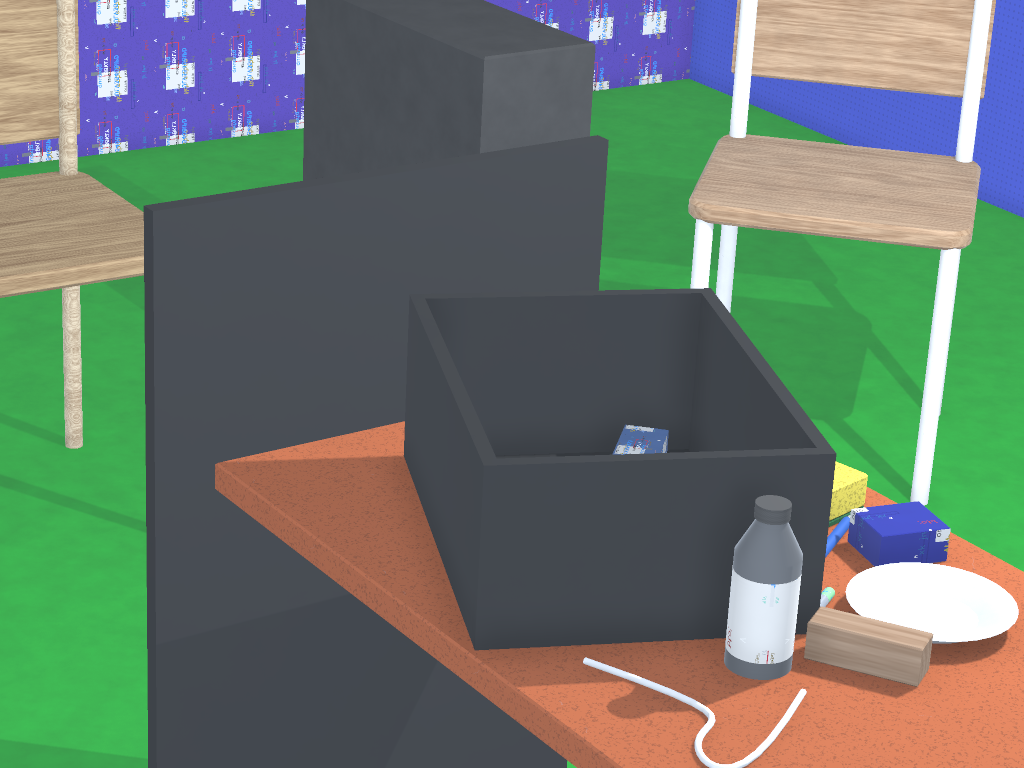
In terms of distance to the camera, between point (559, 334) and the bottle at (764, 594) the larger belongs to point (559, 334).
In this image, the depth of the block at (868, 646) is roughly 2.04 meters.
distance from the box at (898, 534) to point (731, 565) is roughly 0.23 meters
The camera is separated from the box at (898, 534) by 2.22 meters.
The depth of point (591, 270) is 2.72 meters.
